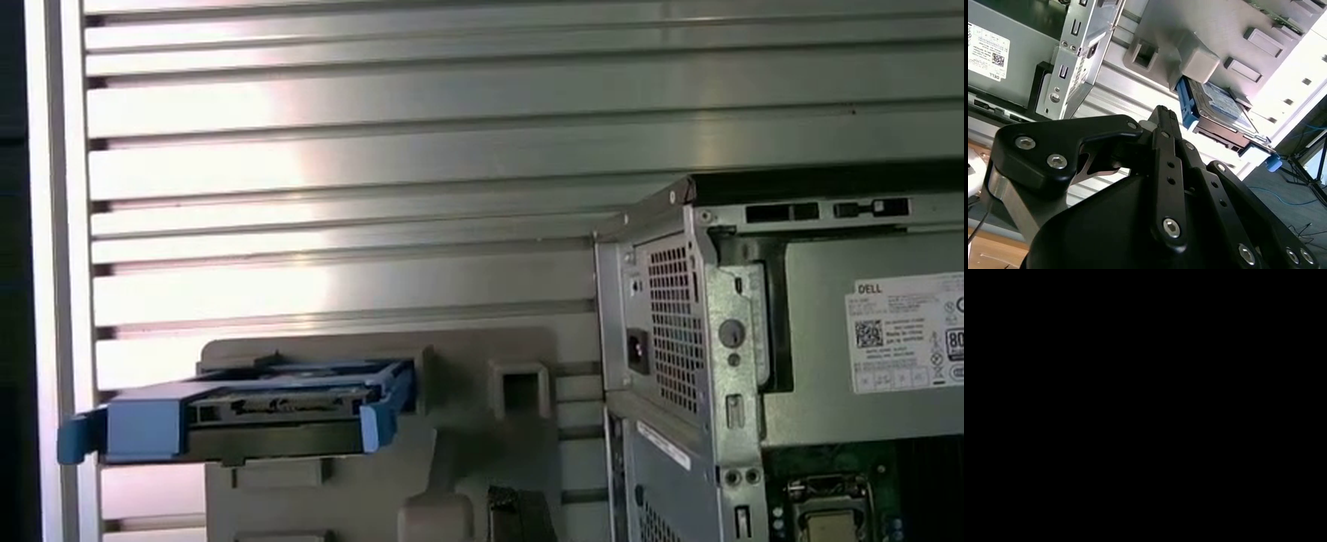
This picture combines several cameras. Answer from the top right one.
<question>If you measured straight from the disk at (1220, 107) to the spot at pixel (1267, 78) with a ruler, what would you get? Answer in a sentence.</question>
<answer>Measured in 3D, the distance from the disk at (1220, 107) to the spot at pixel (1267, 78) is 13.7 centimeters.</answer>
<question>Say the depth of the spot at pixel (1208, 96). Answer in a sentence.</question>
<answer>In this image, the depth of the spot at pixel (1208, 96) is roughly 28.1 centimeters.</answer>
<question>Can you estimate how far the spot at pixel (1224, 82) is from the spot at pixel (1208, 96)? Answer in a sentence.</question>
<answer>Measured in 3D, the distance from the spot at pixel (1208, 96) to the spot at pixel (1224, 82) is 9.0 centimeters.</answer>
<question>If you stretched a string from the spot at pixel (1062, 117) straight to the spot at pixel (1312, 65), how long would it be? Answer in a sentence.</question>
<answer>The 3D distance between the spot at pixel (1062, 117) and the spot at pixel (1312, 65) comes to 37.3 centimeters.</answer>
<question>Checking: how far is the spot at pixel (1112, 235) from the spot at pixel (1217, 127)? Answer in a sentence.</question>
<answer>The distance from the spot at pixel (1112, 235) to the spot at pixel (1217, 127) is 18.7 centimeters.</answer>
<question>what is distance of the spot at pixel (1112, 235) to the camera
Answer in a sentence.</question>
<answer>The scene depth at the spot at pixel (1112, 235) is 6.2 centimeters.</answer>
